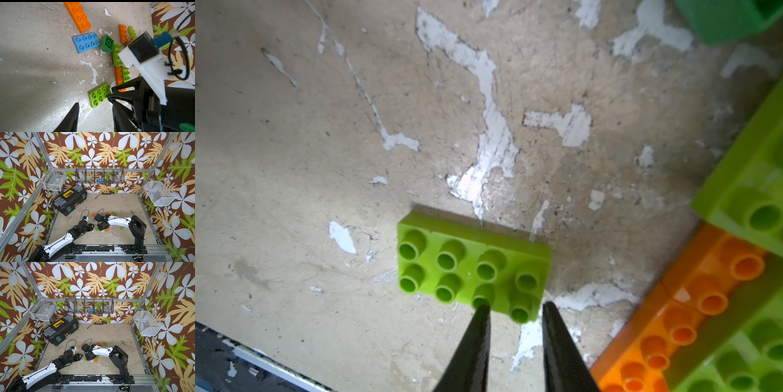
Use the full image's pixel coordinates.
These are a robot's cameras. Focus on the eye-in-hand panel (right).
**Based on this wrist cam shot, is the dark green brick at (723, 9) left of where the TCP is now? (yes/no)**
no

